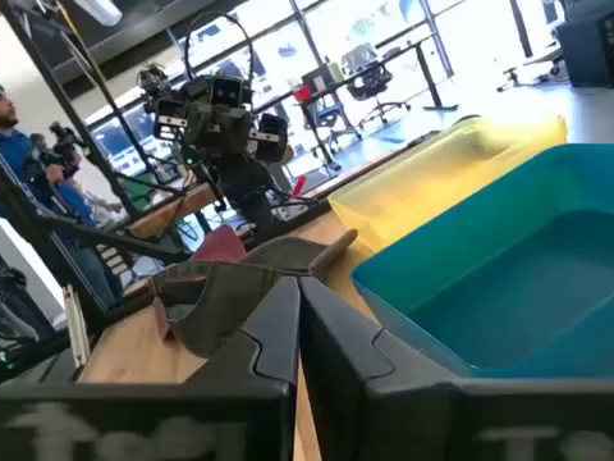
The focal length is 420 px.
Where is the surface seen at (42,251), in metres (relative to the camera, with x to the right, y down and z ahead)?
(-0.461, 0.037, 0.684)

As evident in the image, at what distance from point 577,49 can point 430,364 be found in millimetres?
3814

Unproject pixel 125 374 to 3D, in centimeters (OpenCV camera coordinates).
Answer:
(-24.9, 19.8, 55.2)

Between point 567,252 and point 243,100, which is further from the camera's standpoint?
point 243,100

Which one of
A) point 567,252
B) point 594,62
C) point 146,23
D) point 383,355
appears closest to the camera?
point 383,355

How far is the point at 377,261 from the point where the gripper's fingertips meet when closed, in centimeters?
29.4

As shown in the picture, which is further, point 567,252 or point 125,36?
point 125,36

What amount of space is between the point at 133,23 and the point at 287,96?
1.709 meters

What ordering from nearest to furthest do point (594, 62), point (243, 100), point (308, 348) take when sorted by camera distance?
point (308, 348)
point (243, 100)
point (594, 62)

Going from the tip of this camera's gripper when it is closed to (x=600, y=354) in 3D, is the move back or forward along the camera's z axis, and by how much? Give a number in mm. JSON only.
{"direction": "forward", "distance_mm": 139}

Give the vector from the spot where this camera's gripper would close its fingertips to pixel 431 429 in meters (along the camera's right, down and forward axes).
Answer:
(0.013, 0.002, -0.066)

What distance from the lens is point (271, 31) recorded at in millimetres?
4183

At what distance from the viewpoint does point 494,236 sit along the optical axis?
0.429 meters

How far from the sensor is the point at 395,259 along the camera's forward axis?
401 millimetres

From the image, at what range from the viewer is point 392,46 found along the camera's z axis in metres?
4.322

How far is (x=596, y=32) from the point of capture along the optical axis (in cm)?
292.2

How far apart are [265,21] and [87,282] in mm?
4061

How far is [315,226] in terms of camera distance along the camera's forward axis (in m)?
0.739

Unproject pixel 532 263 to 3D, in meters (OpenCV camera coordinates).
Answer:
(0.203, 0.029, 0.398)

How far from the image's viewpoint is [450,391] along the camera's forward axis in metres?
0.041

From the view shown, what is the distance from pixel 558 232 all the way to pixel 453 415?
0.444 metres

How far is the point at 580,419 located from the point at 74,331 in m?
0.782

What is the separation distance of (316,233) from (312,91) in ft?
12.871

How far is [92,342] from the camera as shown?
28.32 inches

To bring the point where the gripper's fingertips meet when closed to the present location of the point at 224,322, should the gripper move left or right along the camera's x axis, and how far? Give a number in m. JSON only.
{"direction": "left", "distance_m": 0.087}

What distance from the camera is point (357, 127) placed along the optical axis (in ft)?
14.724

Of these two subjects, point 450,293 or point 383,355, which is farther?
point 450,293
